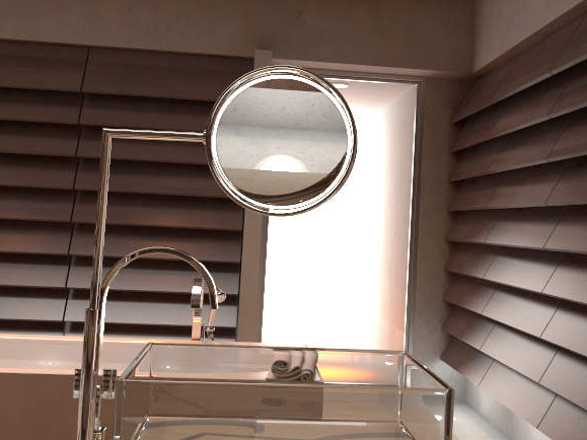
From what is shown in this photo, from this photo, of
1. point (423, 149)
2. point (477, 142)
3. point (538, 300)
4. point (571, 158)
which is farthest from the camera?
point (423, 149)

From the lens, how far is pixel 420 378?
4.28ft

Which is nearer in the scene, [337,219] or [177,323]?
[177,323]

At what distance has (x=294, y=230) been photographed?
18.8 ft

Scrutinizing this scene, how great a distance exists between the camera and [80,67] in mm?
5391

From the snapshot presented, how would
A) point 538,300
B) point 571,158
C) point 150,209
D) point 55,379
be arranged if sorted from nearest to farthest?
point 55,379, point 571,158, point 538,300, point 150,209

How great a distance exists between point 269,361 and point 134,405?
37 cm

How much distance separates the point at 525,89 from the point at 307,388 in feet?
12.3

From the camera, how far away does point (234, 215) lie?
539 centimetres

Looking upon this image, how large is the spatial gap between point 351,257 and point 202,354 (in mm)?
4347

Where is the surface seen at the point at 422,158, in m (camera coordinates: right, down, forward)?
(0.83, -0.39, 5.74)

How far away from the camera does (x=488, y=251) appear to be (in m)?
4.96

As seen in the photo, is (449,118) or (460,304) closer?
(460,304)

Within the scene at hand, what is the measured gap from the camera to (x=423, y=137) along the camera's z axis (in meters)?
5.74

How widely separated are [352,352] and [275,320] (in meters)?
4.31

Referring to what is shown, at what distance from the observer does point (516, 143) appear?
4.49m

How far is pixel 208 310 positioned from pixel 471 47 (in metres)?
2.28

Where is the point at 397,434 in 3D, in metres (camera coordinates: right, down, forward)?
(0.13, 0.26, 1.11)

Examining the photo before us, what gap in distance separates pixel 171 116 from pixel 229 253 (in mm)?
885

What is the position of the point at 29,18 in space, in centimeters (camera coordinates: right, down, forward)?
(-155, -119, 537)

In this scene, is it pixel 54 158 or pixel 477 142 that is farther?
pixel 54 158

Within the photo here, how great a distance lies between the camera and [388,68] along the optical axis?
552 centimetres

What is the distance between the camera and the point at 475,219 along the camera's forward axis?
17.2 feet
